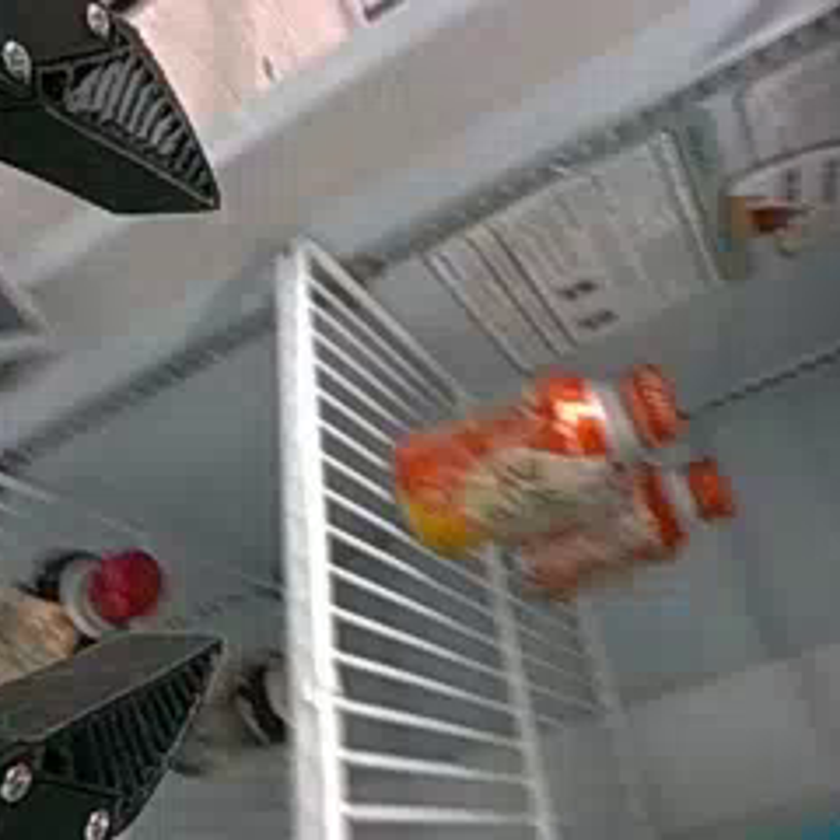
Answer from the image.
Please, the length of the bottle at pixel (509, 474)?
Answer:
129 millimetres.
